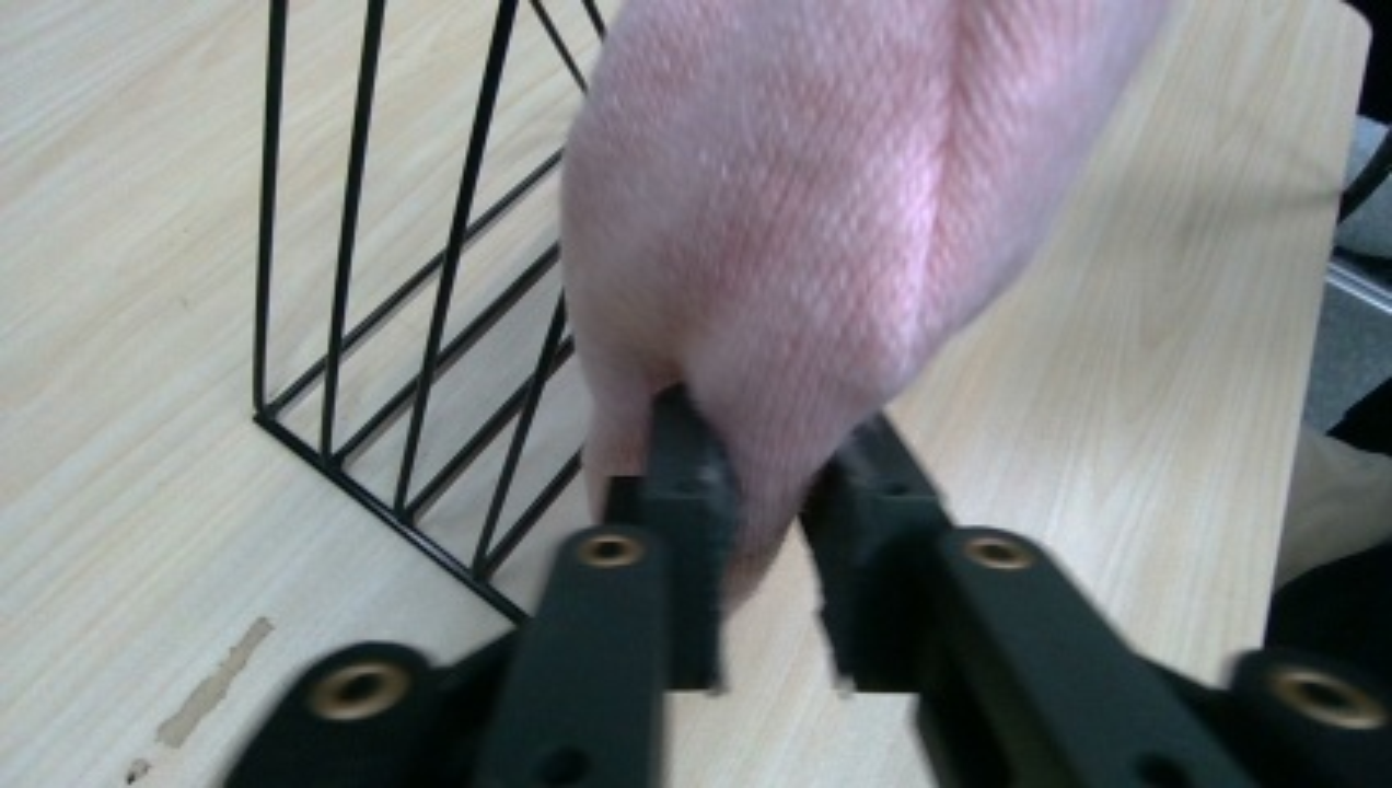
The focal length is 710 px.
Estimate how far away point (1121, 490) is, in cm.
27.5
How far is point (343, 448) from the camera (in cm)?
24.0
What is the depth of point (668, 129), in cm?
8.7
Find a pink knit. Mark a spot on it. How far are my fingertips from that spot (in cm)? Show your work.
Where the fingertips would meet: pixel (760, 435), depth ≈ 11.2 cm
Pink knit: pixel (828, 146), depth ≈ 7.7 cm
Forward = object depth - fingertip depth = 7.7 - 11.2 = -3.5 cm
Right of the fingertips ≈ 0.4 cm
Down from the fingertips ≈ -3.3 cm
Total distance = √(forward² + right² + down²) = √((-3.5)² + 0.4² + (-3.3)²) = 4.8 cm
